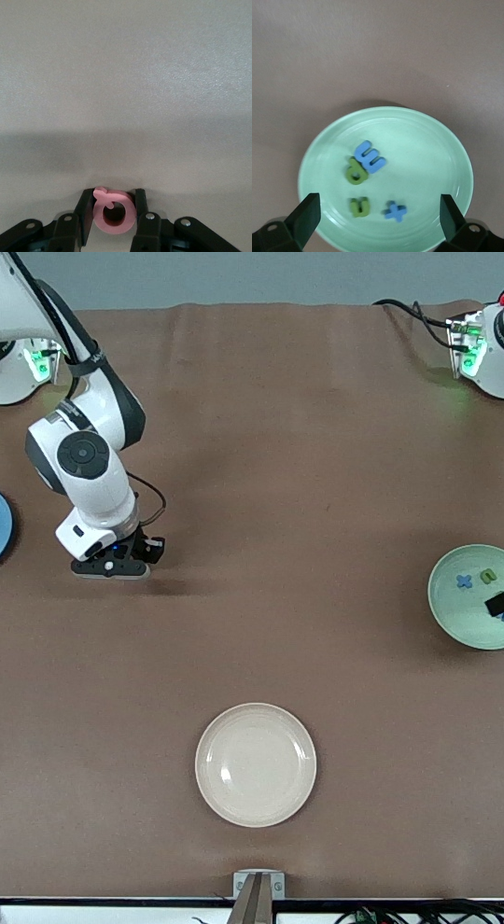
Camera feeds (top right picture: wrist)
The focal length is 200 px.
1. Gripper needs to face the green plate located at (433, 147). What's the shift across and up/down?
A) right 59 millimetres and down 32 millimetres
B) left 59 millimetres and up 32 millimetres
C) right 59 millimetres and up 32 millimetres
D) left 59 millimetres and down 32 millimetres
C)
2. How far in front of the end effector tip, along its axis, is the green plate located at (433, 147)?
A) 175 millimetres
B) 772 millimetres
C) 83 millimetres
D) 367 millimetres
C)
